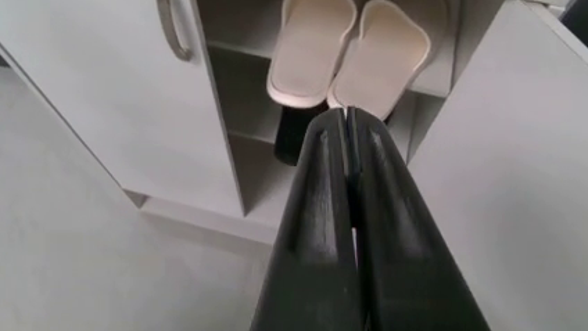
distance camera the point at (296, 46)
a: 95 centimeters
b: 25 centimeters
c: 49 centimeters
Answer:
c
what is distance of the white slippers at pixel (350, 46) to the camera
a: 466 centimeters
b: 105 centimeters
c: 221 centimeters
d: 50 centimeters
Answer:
d
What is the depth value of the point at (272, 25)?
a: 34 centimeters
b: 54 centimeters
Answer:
b
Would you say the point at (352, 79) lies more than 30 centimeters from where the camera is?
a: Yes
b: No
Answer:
a
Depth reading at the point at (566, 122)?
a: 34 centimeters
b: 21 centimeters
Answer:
a
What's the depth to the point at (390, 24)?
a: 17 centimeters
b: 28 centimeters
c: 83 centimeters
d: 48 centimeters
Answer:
d
